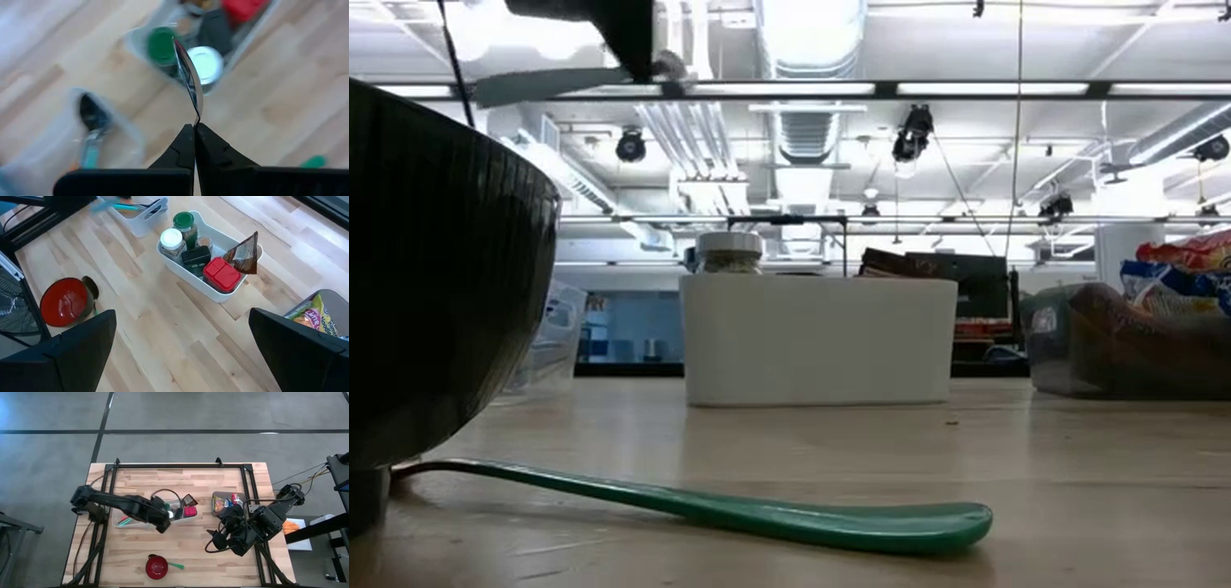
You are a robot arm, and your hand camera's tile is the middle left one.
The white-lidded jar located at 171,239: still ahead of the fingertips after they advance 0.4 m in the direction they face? No
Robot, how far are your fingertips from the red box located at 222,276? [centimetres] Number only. 26.6
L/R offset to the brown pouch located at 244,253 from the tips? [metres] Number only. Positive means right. +0.139
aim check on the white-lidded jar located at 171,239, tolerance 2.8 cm Yes
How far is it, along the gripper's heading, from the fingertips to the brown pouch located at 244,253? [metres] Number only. 0.279
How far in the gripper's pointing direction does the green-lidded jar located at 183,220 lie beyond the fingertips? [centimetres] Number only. 31.5
